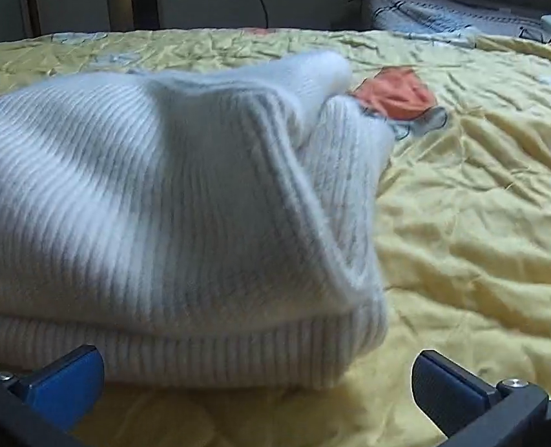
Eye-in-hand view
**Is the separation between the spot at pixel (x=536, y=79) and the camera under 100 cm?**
Yes.

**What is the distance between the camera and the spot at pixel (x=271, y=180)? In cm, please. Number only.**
15.4

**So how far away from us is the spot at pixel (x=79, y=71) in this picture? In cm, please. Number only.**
55.0

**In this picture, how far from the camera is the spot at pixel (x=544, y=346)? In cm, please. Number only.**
18.8

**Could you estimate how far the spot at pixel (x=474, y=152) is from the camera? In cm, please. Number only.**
34.4

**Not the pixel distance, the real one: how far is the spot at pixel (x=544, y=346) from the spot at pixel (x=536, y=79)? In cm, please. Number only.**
48.7

